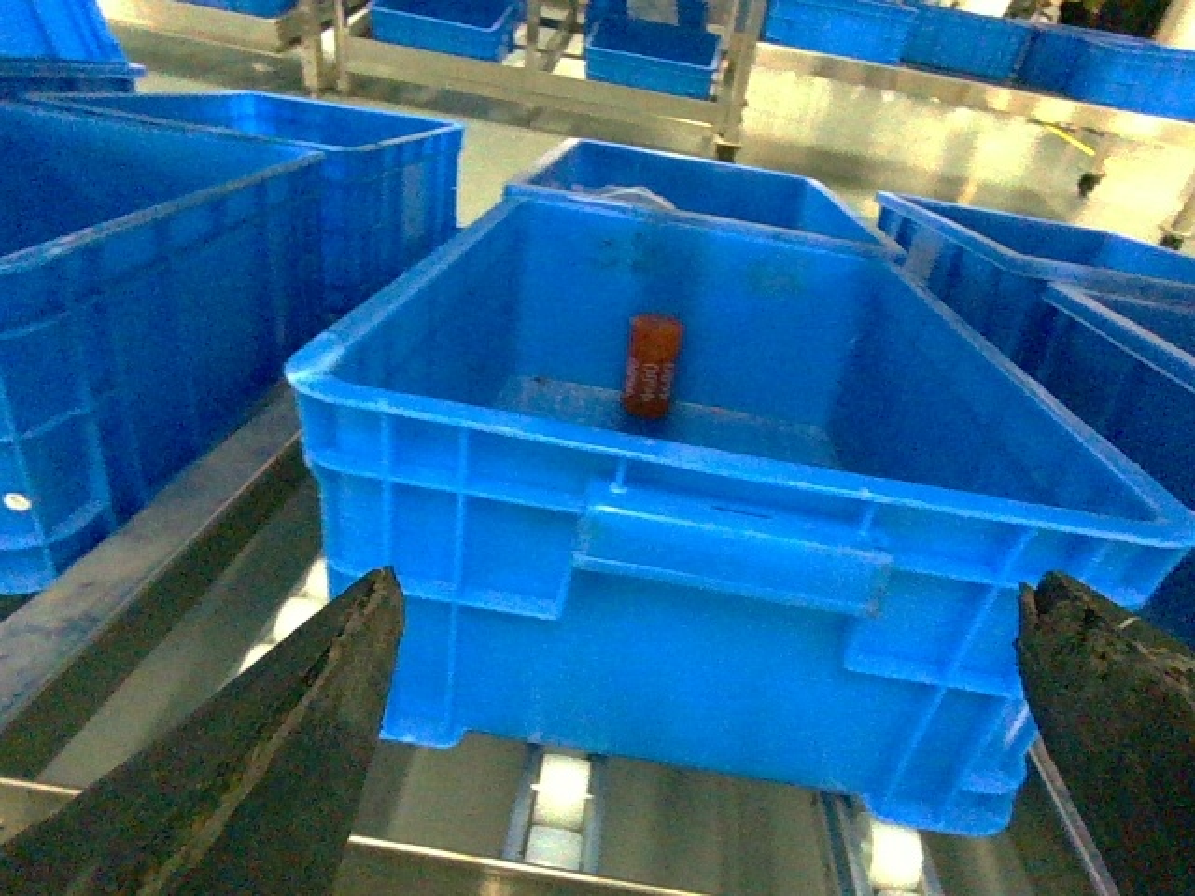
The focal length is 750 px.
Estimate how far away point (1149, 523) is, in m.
0.254
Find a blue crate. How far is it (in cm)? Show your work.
Pixel: (757, 583)
Opposite edges: (302, 437), (1159, 579)
Span in pixels = √((1159 − 302)² + (579 − 437)²) = 869 px
Physical span ≈ 30.3 cm
Depth = focal length × physical span ÷ span in pixels = 750 × 30.3 ÷ 869 = 26.2 cm
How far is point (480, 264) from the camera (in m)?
0.479
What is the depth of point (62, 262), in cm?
34.1
